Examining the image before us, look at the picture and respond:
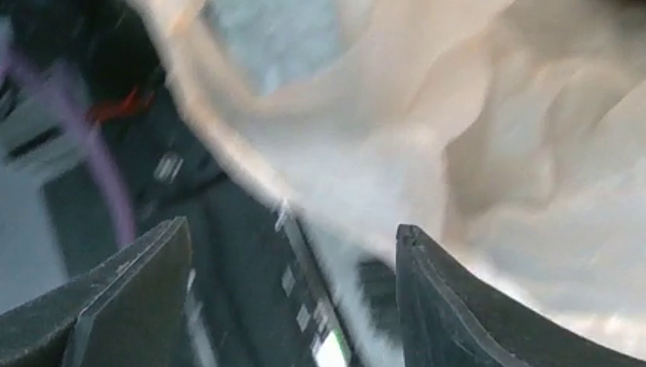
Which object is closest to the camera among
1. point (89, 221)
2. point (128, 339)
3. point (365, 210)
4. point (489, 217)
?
point (128, 339)

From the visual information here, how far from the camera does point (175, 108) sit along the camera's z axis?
36.7cm

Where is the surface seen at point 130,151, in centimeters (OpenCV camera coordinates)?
(-11.1, -1.9, 36.6)

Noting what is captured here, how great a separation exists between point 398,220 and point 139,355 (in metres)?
0.151

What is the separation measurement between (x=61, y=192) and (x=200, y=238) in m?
0.093

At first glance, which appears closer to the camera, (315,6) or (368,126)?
(368,126)

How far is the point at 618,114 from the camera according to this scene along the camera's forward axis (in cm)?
31.5

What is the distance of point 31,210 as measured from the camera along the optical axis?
37.2cm

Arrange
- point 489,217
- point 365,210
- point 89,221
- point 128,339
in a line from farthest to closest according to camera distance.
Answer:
1. point 89,221
2. point 489,217
3. point 365,210
4. point 128,339

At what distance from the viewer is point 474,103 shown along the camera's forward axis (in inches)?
10.59

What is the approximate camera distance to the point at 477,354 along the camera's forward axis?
7.7 cm

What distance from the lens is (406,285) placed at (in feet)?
0.424

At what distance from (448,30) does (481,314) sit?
7.53 inches

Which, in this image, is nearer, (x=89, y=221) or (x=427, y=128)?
(x=427, y=128)

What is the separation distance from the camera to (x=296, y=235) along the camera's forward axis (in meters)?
0.336

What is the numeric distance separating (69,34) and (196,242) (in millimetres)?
125

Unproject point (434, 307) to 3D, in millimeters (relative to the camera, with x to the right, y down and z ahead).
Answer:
(17, 18, 97)

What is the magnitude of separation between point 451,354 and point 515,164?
0.830ft

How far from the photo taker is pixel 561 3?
34.4 cm

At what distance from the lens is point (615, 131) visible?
31.1cm

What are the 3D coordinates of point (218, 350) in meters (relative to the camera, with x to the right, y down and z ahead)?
(-0.053, 0.084, 0.326)

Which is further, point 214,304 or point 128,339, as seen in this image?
point 214,304

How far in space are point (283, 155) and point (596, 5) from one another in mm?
204
